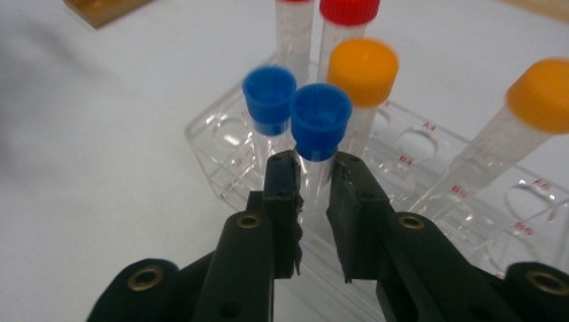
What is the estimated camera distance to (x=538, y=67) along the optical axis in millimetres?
84

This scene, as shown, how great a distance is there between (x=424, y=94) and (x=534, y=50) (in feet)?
0.405

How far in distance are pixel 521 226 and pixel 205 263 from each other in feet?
0.384

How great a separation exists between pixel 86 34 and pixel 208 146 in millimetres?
261

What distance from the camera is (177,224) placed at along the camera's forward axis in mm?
187

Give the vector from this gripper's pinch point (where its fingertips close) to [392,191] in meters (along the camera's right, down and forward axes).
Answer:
(0.036, 0.006, 0.008)

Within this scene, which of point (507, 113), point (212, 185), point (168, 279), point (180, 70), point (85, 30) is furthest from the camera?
point (85, 30)

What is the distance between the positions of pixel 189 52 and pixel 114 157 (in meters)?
0.122

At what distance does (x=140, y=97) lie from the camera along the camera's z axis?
0.247 m

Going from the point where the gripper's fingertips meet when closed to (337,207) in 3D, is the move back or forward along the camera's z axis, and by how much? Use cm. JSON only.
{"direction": "back", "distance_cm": 2.4}

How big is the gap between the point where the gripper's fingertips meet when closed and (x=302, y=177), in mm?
26

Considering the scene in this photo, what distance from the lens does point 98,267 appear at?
0.173 m

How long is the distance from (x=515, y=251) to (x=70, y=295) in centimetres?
21.9

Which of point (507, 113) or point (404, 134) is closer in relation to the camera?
point (507, 113)

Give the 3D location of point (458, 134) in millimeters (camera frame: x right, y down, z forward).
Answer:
(132, -19, 219)

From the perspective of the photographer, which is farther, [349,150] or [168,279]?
[349,150]

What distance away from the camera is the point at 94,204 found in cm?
19.5

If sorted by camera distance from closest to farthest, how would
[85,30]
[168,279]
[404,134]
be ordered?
[168,279] → [404,134] → [85,30]

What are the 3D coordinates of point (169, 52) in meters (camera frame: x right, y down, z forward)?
(-0.108, -0.102, 0.276)

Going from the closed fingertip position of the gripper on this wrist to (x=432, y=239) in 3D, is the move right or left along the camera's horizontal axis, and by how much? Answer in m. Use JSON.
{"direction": "right", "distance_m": 0.024}

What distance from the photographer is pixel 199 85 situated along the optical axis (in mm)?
253

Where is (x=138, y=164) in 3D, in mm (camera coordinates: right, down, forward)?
(-105, 3, 211)

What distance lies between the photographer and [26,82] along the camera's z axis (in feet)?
0.849

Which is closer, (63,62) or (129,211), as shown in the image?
(129,211)

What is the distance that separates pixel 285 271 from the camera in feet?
0.254

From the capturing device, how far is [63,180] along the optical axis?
20.5 cm

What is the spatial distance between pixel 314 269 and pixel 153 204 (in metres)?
0.113
